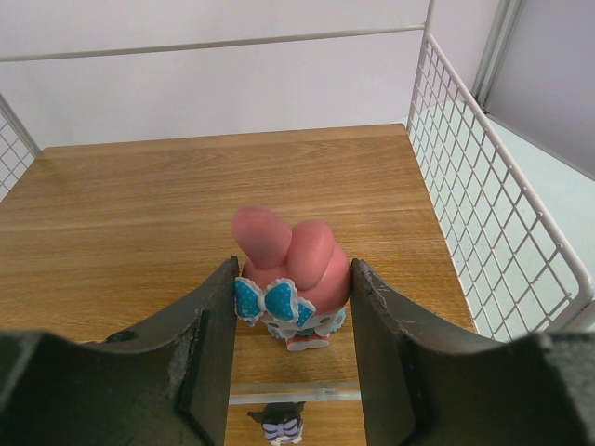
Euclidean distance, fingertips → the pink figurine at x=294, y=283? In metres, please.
0.027m
